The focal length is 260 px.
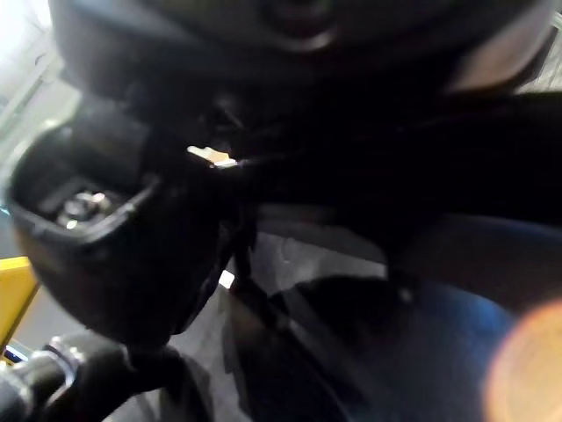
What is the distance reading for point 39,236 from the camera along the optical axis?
3.2 centimetres

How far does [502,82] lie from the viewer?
49 millimetres

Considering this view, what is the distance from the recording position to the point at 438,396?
6.3cm

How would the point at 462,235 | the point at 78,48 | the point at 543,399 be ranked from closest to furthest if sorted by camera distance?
the point at 78,48 → the point at 462,235 → the point at 543,399

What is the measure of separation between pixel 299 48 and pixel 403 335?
0.265 ft

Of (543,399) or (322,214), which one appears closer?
(322,214)

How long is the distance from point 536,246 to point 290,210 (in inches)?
2.23

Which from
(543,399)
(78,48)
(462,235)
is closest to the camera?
(78,48)

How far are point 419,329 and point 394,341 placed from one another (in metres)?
0.038

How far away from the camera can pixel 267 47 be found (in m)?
0.055

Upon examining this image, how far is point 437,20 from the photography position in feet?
0.137

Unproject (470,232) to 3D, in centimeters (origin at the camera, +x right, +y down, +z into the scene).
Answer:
(4.0, 0.3, 5.9)

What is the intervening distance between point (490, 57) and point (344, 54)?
3.5cm

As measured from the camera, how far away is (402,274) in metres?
0.070

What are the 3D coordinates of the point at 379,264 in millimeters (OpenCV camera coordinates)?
(24, 12, 68)

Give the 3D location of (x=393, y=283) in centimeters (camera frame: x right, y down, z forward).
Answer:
(2.8, 1.7, 7.0)

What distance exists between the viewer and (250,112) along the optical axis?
0.122ft

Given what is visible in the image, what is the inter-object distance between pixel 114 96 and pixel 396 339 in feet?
0.346

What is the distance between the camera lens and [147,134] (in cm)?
3.5

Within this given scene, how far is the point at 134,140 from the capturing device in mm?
34

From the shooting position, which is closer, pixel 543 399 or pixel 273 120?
pixel 273 120

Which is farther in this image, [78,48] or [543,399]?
[543,399]
